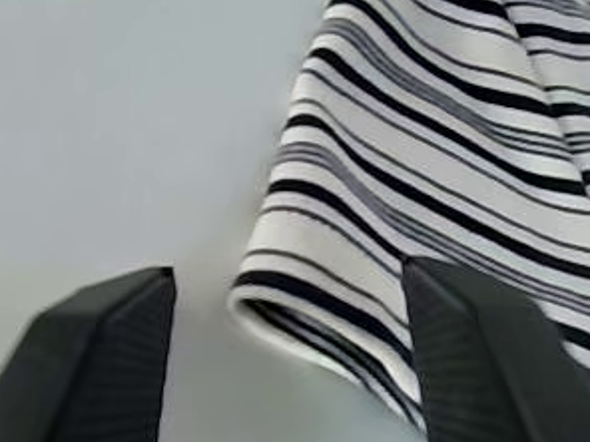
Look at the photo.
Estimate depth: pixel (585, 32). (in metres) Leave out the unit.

0.19

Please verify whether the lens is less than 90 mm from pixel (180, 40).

no

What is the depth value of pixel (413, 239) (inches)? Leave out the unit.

5

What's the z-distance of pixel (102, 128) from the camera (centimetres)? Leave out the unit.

12

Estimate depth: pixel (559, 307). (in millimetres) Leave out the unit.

137

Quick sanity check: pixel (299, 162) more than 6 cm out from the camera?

yes

